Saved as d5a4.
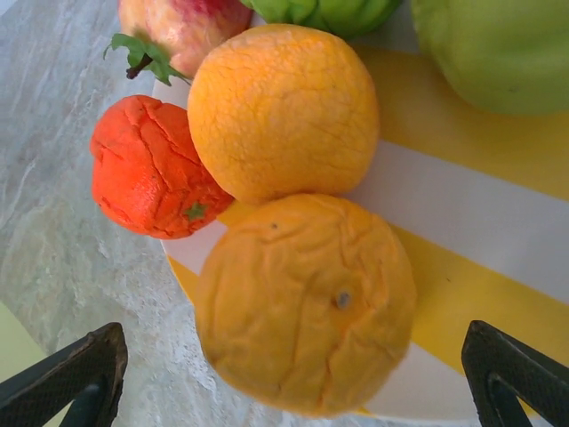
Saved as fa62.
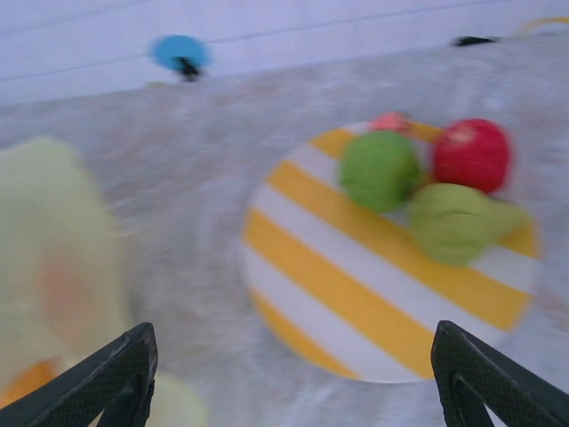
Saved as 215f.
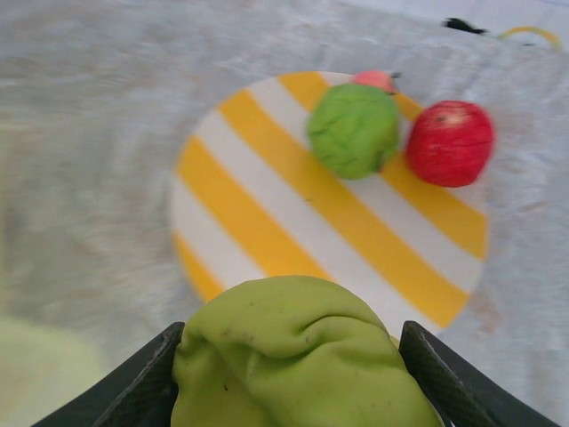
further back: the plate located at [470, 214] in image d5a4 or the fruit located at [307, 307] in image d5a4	The plate
